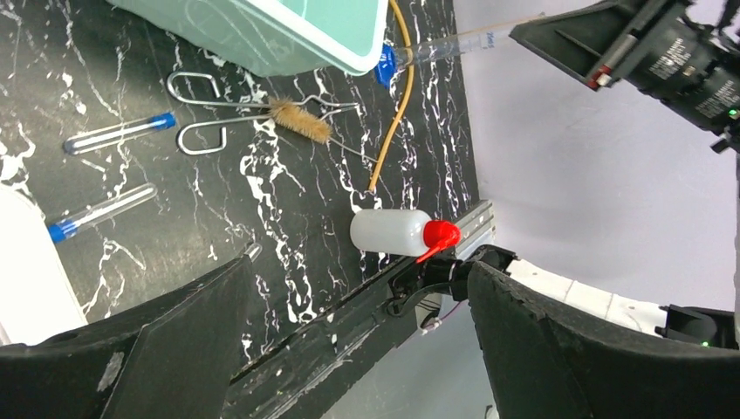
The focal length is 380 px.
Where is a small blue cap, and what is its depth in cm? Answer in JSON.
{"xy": [387, 69], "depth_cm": 41.7}
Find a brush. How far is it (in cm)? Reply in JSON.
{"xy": [291, 117], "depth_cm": 41.6}
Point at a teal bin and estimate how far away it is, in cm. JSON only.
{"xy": [281, 37], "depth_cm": 28.7}
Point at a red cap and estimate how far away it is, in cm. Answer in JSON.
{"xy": [440, 230], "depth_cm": 44.4}
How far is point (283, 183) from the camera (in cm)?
43.8
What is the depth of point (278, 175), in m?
0.434
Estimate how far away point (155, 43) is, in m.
0.331
